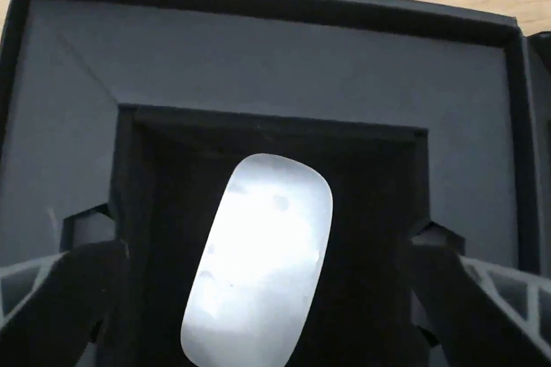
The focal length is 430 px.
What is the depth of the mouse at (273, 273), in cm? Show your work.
True size ≈ 5.7 cm
Edges: (203, 250), (316, 287)
Apparent size = sqrt((316 - 203)^2 + (287 - 250)^2) = 119 px
Depth = focal length * true size / apparent size = 430 * 5.7 / 119 = 20.6 cm
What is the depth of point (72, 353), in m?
0.08
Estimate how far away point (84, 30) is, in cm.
16.1
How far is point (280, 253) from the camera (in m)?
0.20
